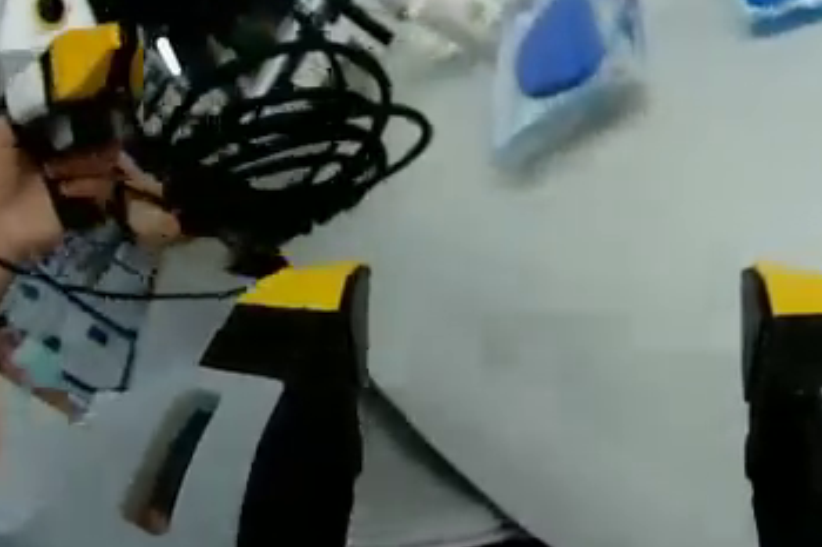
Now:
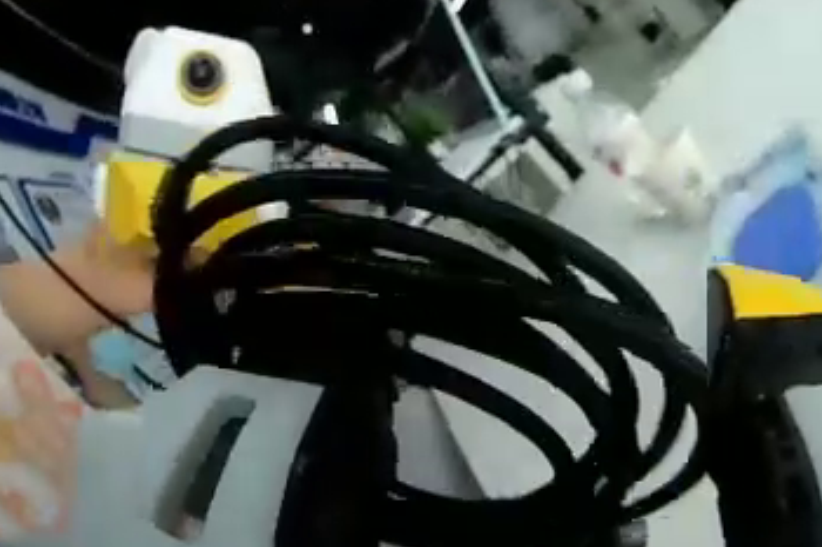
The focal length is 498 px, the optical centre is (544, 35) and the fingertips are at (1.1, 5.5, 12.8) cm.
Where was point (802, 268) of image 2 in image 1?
[578, 67]
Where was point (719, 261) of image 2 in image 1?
[506, 83]
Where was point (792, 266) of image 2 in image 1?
[569, 67]
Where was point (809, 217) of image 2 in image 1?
[583, 20]
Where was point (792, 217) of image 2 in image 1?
[566, 23]
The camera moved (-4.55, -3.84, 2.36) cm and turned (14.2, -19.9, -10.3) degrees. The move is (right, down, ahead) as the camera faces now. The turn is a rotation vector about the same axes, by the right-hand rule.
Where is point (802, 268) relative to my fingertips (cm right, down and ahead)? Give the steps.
Match in image 1: (578, 67)
Lens distortion: too large to triangulate
Depth by eye: about 26.3 cm
Right of the camera: about 16.5 cm
Down from the camera: about 15.0 cm
From the fingertips = (right, down, depth) - fingertips = (16.5, 15.0, 26.3) - (1.1, 5.5, 12.8) = (15.4, 9.5, 13.5) cm
Between the fingers? no
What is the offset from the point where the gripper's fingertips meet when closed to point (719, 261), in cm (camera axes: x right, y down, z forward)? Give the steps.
Match in image 1: (506, 83)
Lens distortion: too large to triangulate
Depth by eye: about 33.4 cm
Right of the camera: about 13.3 cm
Down from the camera: about 17.2 cm
From the fingertips = (right, down, depth) - fingertips = (13.3, 17.2, 33.4) - (1.1, 5.5, 12.8) = (12.2, 11.7, 20.6) cm
Between the fingers? no
